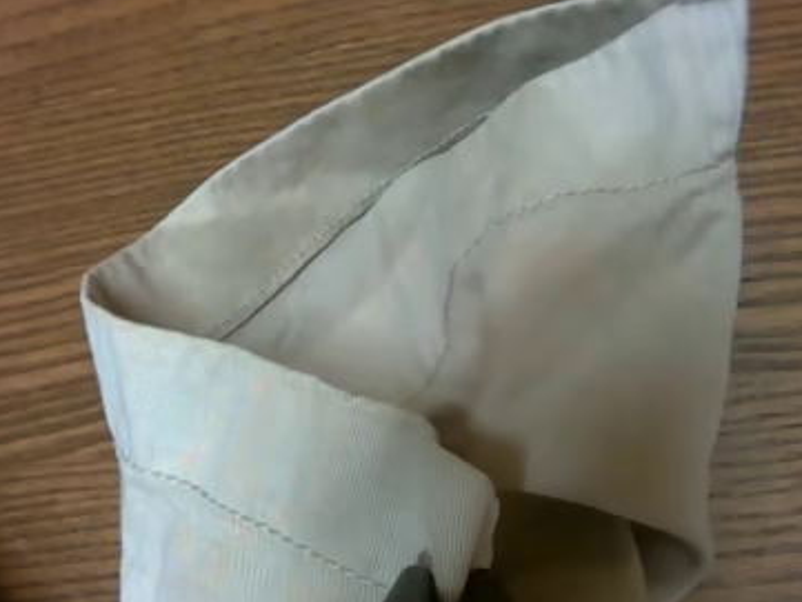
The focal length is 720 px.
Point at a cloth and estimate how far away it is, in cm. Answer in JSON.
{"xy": [412, 323], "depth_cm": 15.4}
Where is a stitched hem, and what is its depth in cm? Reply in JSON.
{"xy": [178, 480], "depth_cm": 15.0}
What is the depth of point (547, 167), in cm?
15.4
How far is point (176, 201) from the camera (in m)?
0.173
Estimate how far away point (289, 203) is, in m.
0.160
